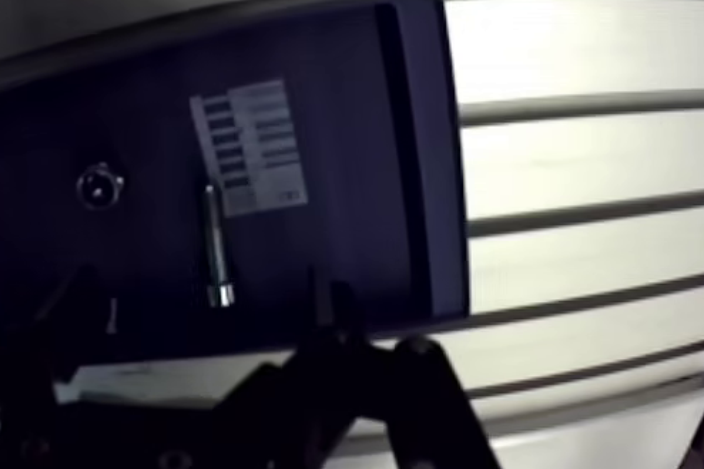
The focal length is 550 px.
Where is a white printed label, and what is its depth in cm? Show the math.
Position in the image: (241, 117)
Edges: (235, 88), (262, 209)
Apparent span = √((262 - 235)² + (209 - 88)²) = 124 px
Physical span ≈ 4.9 cm
Depth = focal length × physical span / apparent span = 550 × 4.9 / 124 = 21.7 cm
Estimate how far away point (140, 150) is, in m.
0.205
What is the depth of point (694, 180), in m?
0.207
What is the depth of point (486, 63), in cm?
19.2
